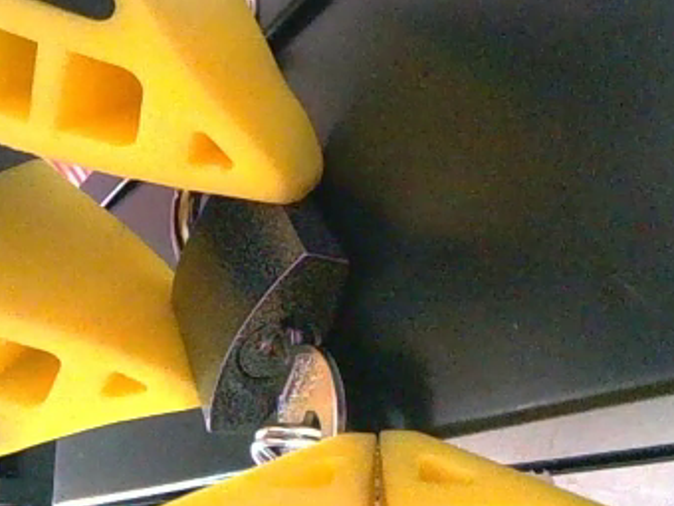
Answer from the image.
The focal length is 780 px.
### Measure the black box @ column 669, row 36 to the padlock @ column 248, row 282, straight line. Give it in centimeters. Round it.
6 cm

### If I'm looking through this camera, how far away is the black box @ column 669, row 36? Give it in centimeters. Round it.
7 cm

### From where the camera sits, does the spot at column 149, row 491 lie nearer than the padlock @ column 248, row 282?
No

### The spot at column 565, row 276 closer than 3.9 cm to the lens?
No

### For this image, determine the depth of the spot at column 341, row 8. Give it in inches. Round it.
5 in

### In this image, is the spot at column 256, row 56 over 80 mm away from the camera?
Yes

